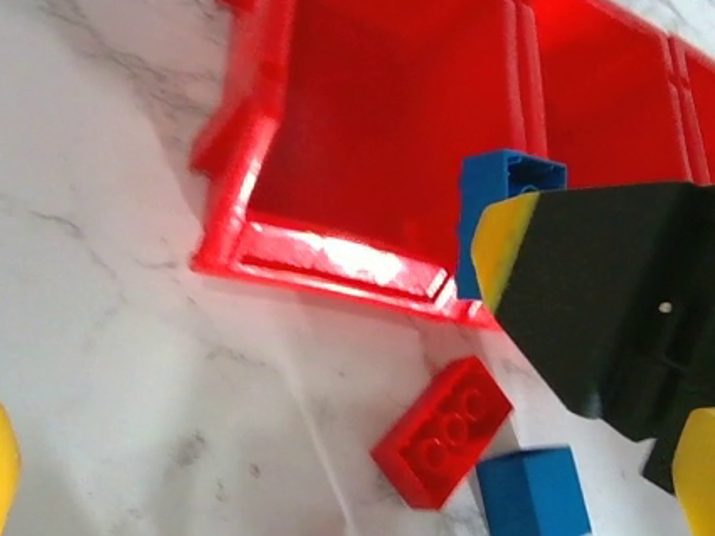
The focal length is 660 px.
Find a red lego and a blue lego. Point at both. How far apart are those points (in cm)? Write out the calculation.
Red lego: at (429, 451), depth ≈ 27.7 cm
Blue lego: at (530, 488), depth ≈ 28.0 cm
Offset in the image plane ≈ 4.7 cm
Depth offset = 28.0 - 27.7 = 0.3 cm
Straight-line distance = sqrt(offset in the image plane^2 + depth offset^2) = sqrt(4.7^2 + 0.3^2) = 4.7 cm
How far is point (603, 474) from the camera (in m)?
0.349
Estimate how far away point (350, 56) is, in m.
0.344
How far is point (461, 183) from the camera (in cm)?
22.0
